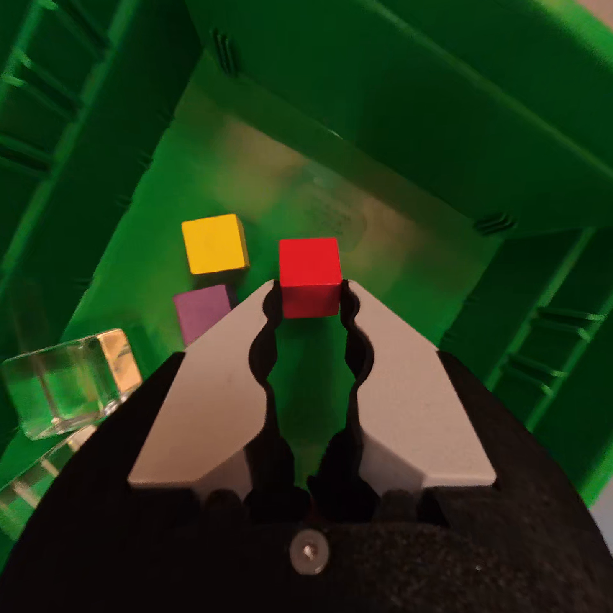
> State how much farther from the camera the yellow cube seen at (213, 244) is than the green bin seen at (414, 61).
43 millimetres.
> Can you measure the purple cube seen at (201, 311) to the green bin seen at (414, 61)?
126 millimetres.
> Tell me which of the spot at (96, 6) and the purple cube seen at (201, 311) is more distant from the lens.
The purple cube seen at (201, 311).
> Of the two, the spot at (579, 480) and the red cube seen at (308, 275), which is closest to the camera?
The spot at (579, 480).
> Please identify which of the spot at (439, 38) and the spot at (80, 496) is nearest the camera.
The spot at (80, 496).
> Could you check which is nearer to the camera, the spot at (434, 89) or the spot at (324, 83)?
The spot at (434, 89).
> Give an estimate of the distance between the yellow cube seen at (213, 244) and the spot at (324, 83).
83 millimetres.
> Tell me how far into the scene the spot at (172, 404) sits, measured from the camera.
78 millimetres.
